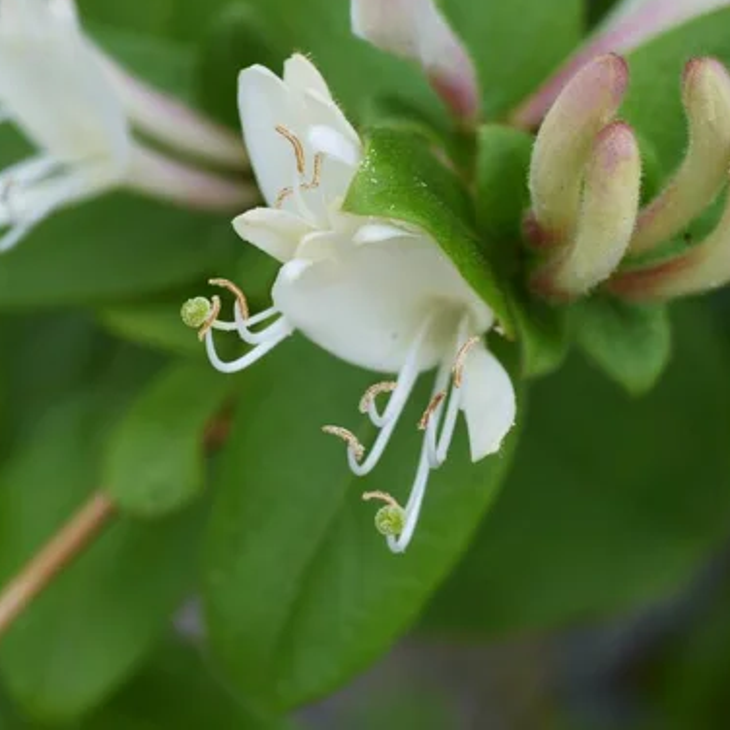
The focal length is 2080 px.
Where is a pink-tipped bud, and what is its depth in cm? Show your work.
Pixel: (701, 154)
Edges: (647, 251), (727, 70)
Span in pixels = sqrt((727 - 647)**2 + (251 - 70)**2) = 198 px
True span ~ 1.5 cm
Distance from the camera = focal length * true span / span in pixels = 2080 * 1.5 / 198 = 15.8 cm
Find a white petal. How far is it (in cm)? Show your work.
Pixel: (377, 299)
Edges: (274, 288), (490, 313)
Span in pixels = sqrt((490 - 274)**2 + (313 - 288)**2) = 217 px
True span ~ 1.7 cm
Distance from the camera = focal length * true span / span in pixels = 2080 * 1.7 / 217 = 16.3 cm
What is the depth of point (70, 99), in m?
0.182
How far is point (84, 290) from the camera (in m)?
0.206
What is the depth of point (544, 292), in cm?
16.8
